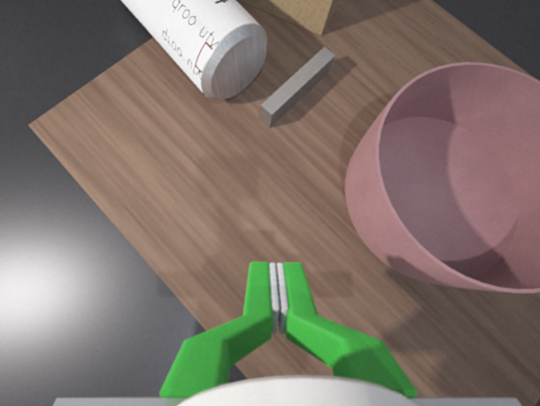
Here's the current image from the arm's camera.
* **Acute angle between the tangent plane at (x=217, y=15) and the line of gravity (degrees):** 88
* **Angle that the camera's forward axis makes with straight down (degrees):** 15
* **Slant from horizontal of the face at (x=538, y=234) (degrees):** 86
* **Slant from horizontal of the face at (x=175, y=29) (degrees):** 51
